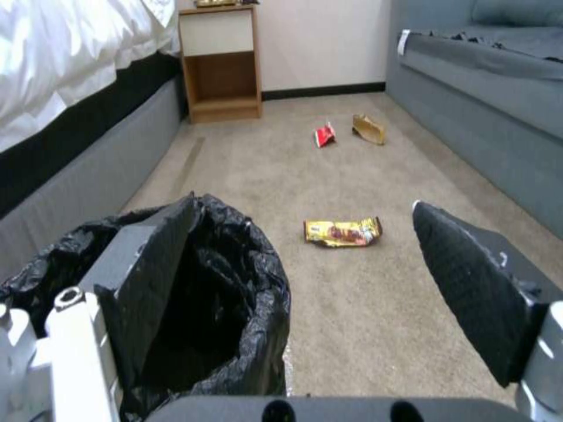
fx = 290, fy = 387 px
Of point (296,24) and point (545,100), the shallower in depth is point (545,100).
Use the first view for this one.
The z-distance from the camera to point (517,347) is 8 centimeters.
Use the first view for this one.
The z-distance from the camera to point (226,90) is 178 centimeters.
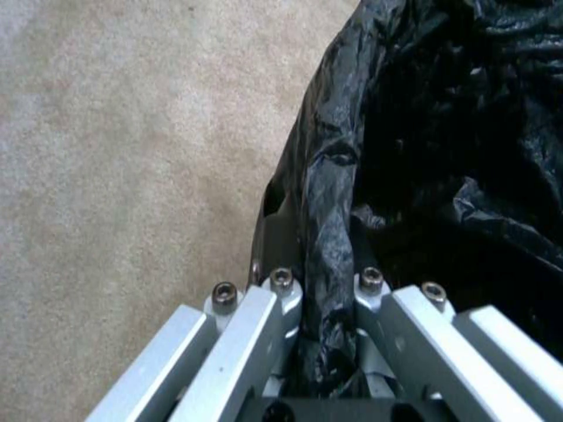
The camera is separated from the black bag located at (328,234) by 9 centimeters.
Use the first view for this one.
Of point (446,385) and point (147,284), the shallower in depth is point (147,284).
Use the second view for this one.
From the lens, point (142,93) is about 43 centimeters away.
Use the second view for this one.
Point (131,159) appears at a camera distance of 39 centimeters.
